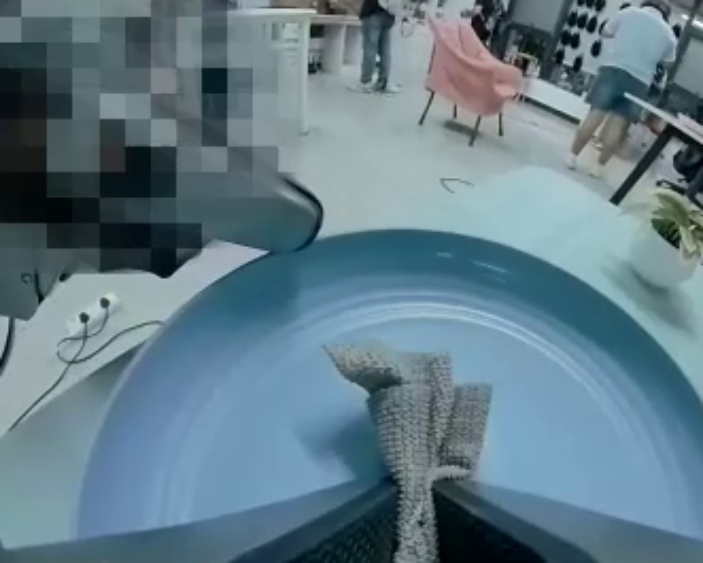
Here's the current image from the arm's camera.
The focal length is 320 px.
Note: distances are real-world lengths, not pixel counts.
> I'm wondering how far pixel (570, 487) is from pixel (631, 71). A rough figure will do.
~282 centimetres
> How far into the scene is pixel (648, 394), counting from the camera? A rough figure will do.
~11 centimetres
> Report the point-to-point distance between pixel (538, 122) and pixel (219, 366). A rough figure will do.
~416 centimetres
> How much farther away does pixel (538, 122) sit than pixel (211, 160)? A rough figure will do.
~303 centimetres
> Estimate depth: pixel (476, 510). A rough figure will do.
~7 centimetres
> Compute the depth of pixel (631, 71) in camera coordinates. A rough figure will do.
~153 centimetres
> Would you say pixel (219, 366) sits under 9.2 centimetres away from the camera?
No
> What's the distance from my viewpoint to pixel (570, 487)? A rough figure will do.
~9 centimetres
